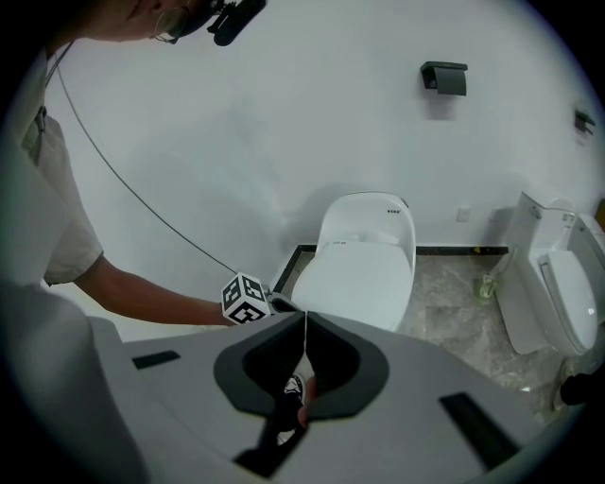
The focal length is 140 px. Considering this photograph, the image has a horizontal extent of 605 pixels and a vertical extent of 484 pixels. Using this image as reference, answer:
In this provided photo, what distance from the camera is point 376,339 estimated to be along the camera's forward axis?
0.205 ft

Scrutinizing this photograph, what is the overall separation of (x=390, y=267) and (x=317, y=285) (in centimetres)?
27.6

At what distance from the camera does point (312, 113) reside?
0.564 meters

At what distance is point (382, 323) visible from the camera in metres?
0.364

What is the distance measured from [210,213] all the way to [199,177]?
0.614ft

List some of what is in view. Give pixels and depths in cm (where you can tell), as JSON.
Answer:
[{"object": "lid", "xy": [359, 285], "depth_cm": 46.2}, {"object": "black fixture", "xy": [444, 78]}]

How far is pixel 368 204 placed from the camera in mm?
533

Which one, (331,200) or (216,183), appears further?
(331,200)

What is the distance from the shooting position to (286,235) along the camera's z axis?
118.5 cm

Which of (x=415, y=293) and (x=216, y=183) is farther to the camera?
(x=415, y=293)

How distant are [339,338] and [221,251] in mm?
776

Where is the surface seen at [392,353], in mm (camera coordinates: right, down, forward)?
(40, 51, 50)

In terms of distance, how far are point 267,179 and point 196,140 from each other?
1.649 ft

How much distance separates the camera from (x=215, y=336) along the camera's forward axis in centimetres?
6.2

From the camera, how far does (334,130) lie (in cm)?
59.3

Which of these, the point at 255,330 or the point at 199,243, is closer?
the point at 255,330

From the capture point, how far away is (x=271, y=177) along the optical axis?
0.911 metres

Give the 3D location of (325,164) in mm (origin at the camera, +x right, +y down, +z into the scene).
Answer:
(114, -432, 736)
